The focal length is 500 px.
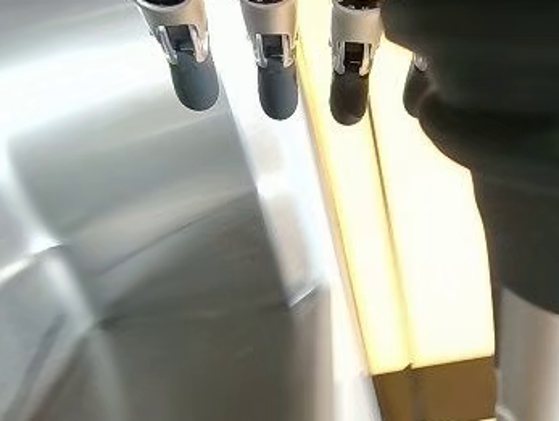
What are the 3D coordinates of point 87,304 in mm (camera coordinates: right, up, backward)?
(-167, -82, -457)

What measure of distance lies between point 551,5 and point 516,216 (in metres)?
0.023

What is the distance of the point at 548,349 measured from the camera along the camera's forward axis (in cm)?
6.2

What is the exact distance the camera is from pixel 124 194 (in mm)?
426

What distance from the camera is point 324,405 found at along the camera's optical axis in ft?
1.021

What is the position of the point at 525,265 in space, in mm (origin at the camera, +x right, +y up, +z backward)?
(30, -7, -59)

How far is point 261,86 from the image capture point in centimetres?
17.0

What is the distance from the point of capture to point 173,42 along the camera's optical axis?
0.473 ft

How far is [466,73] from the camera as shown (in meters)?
0.055

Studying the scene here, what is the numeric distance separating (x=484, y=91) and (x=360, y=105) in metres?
0.126

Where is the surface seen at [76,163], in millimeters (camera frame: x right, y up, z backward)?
(-161, 37, -418)

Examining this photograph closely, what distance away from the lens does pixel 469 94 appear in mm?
56

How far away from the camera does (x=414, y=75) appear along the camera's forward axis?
7.8 cm

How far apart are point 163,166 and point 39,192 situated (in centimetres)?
10.1

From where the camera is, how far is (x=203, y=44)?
0.489ft
